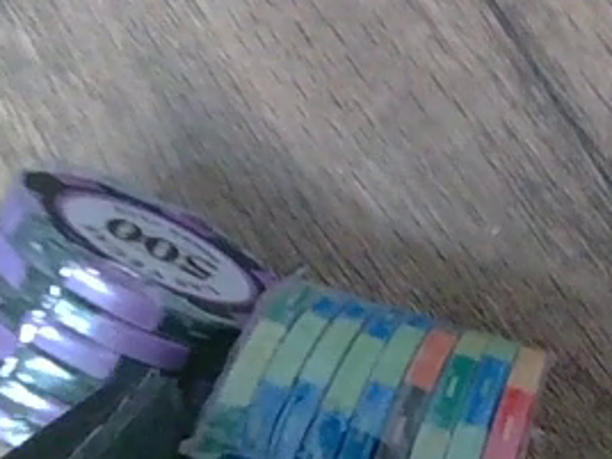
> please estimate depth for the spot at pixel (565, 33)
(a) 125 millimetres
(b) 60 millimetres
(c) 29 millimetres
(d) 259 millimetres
(a)
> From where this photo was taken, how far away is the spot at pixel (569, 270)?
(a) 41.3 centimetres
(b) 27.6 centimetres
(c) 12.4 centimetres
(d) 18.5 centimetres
(c)
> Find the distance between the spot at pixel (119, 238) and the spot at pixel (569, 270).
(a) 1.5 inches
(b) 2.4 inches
(b)
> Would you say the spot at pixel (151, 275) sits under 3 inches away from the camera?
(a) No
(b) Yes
(a)
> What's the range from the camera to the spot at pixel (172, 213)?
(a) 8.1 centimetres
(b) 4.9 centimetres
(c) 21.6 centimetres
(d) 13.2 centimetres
(d)
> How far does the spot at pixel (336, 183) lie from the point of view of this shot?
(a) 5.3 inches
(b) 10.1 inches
(a)
